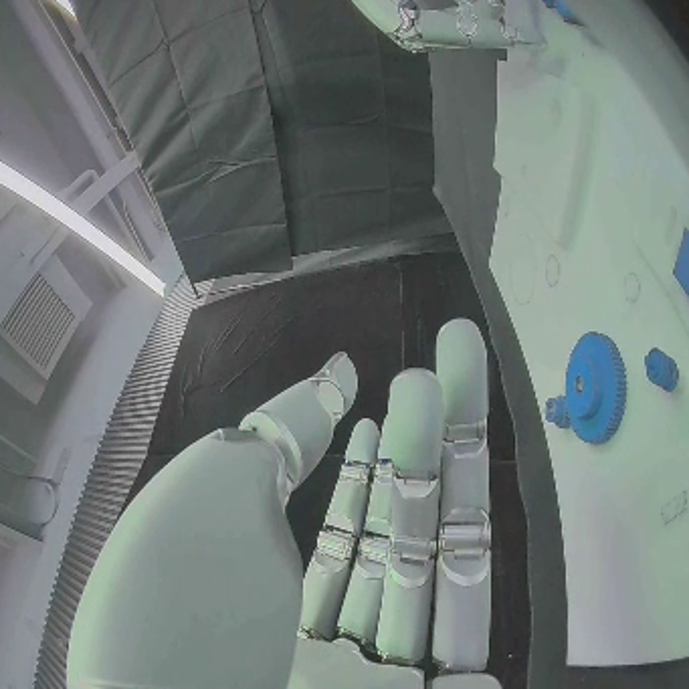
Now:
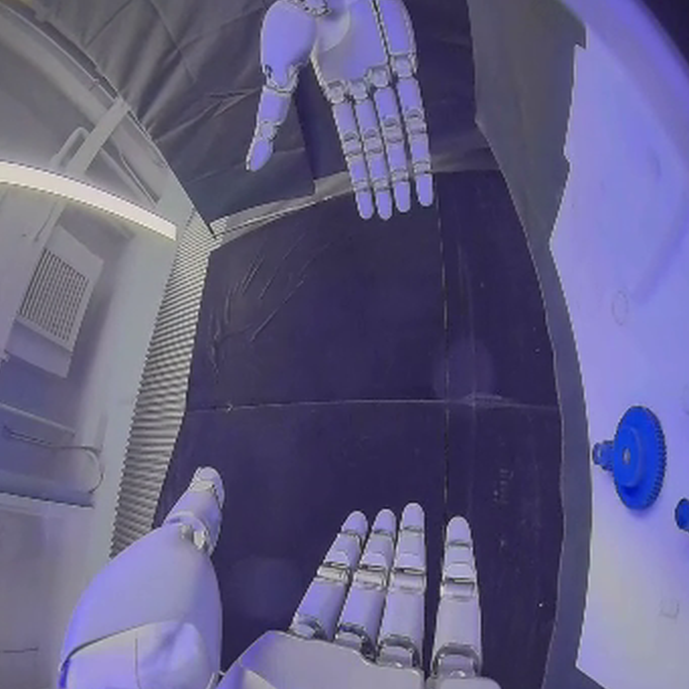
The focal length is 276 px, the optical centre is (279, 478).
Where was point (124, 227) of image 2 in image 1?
[117, 276]
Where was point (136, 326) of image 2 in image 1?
[112, 370]
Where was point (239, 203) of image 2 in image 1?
[223, 268]
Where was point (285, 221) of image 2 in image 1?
[263, 291]
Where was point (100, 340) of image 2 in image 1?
[75, 378]
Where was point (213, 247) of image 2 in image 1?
[195, 306]
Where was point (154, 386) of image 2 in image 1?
[120, 431]
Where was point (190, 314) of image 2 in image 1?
[164, 365]
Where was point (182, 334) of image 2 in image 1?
[154, 383]
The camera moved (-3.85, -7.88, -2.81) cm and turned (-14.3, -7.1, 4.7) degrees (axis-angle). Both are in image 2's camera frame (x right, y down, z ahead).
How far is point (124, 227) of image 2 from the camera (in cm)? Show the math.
Same point in image 1: (117, 276)
Lens distortion: too large to triangulate
Estimated depth: about 174.7 cm
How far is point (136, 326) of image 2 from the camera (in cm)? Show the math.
Same point in image 1: (112, 370)
Lens distortion: too large to triangulate
Estimated depth: about 154.9 cm
